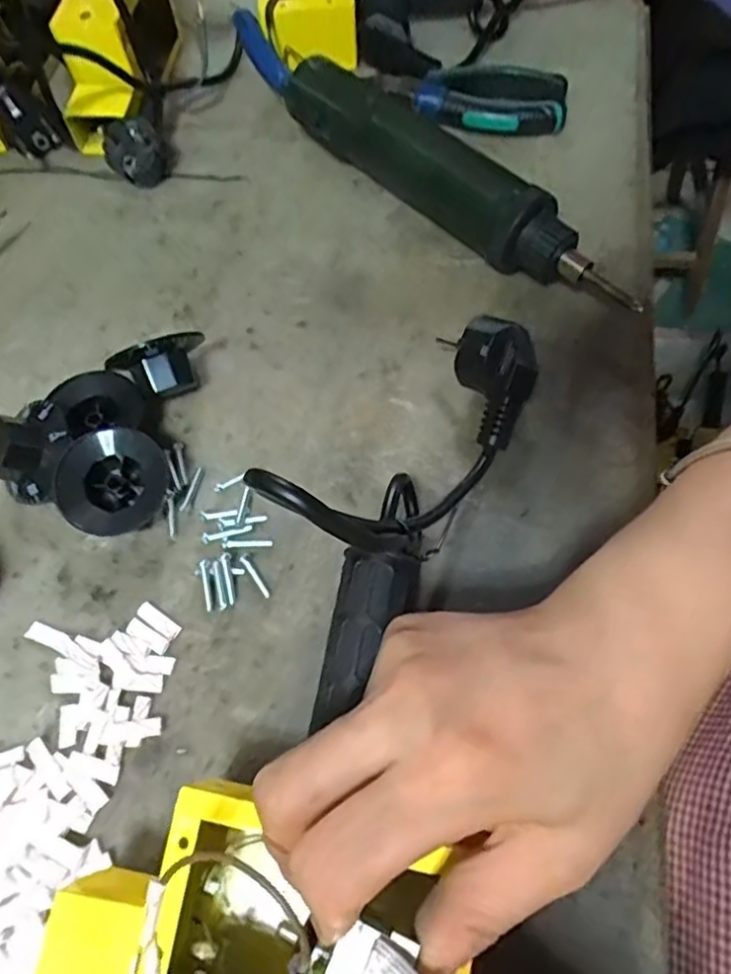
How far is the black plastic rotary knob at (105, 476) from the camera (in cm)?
29.7
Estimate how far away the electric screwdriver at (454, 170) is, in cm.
37.3
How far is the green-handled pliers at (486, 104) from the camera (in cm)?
41.0
